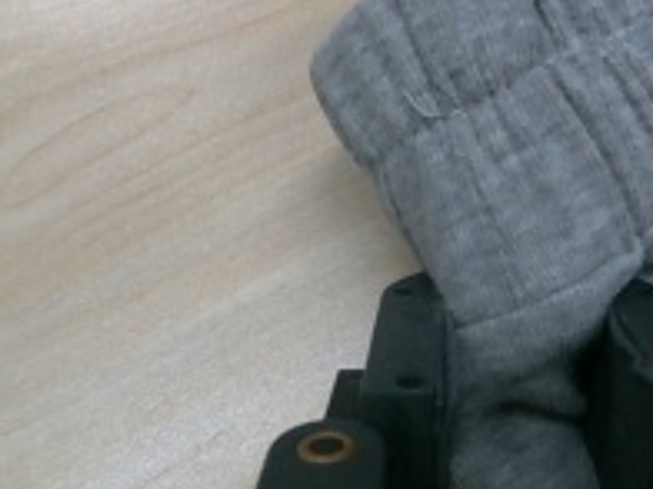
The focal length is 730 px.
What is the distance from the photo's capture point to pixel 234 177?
0.432 ft

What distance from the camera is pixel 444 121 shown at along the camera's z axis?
87 millimetres

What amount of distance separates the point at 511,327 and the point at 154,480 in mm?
64

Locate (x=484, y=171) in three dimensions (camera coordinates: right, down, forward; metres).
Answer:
(0.019, -0.009, 0.085)

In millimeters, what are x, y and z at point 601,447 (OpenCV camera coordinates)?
(34, 25, 84)

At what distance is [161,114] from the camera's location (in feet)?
0.451

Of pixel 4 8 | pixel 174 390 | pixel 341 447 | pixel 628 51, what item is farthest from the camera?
pixel 4 8

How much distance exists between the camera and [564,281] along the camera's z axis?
0.080m

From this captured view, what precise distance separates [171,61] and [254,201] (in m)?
0.032

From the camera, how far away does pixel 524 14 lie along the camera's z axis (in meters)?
0.086

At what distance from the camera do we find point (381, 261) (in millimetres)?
123

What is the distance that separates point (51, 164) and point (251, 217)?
0.036 metres

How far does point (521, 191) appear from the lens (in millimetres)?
84

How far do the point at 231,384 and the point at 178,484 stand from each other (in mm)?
17

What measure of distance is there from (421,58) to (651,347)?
44 mm

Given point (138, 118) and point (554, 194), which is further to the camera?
point (138, 118)

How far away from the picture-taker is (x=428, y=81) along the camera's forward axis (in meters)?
0.088

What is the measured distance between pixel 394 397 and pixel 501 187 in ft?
0.099

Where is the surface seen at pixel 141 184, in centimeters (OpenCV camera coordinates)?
(-3.1, -1.0, 13.3)

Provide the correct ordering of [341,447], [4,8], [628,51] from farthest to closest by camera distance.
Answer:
[4,8] > [628,51] > [341,447]

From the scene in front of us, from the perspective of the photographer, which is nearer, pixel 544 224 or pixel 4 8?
pixel 544 224

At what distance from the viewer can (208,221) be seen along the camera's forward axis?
0.129 m

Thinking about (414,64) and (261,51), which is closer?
(414,64)
